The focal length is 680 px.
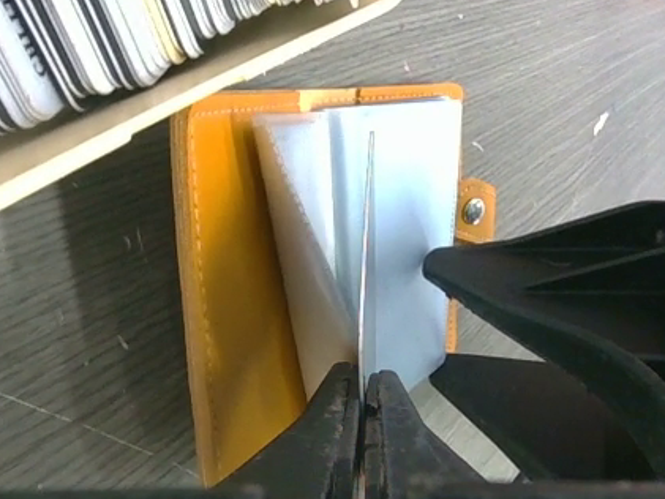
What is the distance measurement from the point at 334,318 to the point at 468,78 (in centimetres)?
13.9

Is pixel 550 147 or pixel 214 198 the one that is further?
pixel 550 147

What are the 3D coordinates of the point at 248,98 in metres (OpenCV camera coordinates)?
(-0.019, -0.035, 0.162)

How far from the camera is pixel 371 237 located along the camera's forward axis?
0.196 m

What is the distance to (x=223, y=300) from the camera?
159 mm

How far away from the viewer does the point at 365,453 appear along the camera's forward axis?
93 millimetres

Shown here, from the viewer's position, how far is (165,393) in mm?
160

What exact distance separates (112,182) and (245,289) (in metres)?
0.040

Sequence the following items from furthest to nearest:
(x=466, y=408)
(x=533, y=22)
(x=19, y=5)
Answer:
(x=533, y=22)
(x=466, y=408)
(x=19, y=5)

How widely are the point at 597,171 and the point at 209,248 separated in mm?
324

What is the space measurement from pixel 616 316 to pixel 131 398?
123 millimetres

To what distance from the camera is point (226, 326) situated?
161 mm

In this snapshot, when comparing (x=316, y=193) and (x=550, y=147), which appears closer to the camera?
(x=316, y=193)

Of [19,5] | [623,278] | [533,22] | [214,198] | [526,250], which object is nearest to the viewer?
[19,5]

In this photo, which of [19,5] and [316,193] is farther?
[316,193]

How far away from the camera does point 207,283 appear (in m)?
0.155

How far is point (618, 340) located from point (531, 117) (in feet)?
0.588

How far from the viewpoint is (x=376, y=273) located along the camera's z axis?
7.99 inches

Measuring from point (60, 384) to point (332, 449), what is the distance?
0.072 metres

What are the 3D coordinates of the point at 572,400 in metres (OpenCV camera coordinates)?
(0.082, 0.052, 0.227)

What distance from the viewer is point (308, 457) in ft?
0.292

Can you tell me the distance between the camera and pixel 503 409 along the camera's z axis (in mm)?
230

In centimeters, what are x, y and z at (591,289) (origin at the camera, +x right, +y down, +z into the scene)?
(7.3, 1.1, 18.9)
